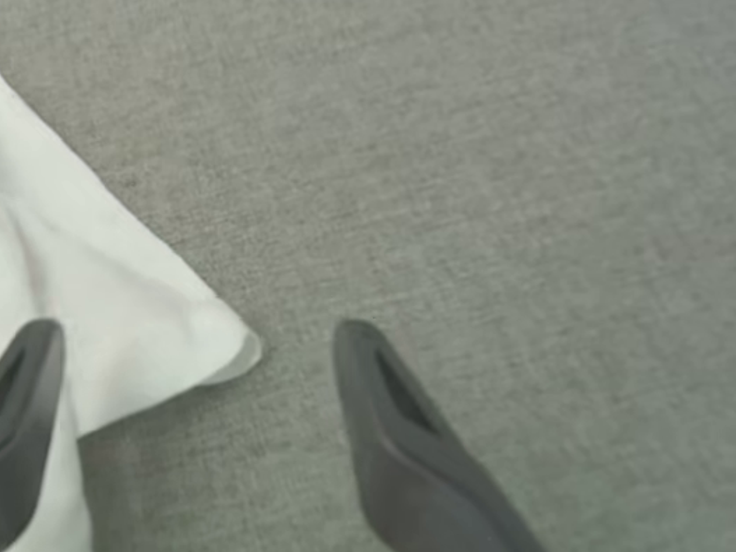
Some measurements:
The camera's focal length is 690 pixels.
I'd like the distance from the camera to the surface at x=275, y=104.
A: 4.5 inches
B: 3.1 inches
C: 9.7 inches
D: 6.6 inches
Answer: D: 6.6 inches
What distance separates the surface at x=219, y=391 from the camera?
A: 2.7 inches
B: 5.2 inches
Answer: B: 5.2 inches
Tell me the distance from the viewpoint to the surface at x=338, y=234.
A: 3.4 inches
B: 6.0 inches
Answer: B: 6.0 inches
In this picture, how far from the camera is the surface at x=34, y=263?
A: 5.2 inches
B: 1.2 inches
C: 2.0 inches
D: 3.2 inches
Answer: A: 5.2 inches
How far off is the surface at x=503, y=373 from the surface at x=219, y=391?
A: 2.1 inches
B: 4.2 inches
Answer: A: 2.1 inches
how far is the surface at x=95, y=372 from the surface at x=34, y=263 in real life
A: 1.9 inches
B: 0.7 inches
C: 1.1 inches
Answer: C: 1.1 inches
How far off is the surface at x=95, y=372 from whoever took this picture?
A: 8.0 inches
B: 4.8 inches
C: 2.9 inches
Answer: B: 4.8 inches
